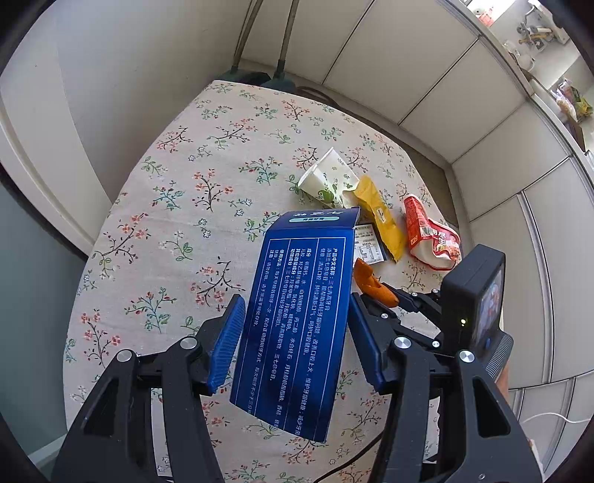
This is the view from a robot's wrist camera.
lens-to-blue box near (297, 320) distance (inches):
4.1
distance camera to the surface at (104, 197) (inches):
8.4
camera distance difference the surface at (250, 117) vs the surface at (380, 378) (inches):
10.4
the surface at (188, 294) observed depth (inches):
8.4
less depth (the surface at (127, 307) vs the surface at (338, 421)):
surface at (127, 307)
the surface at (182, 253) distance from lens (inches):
8.8
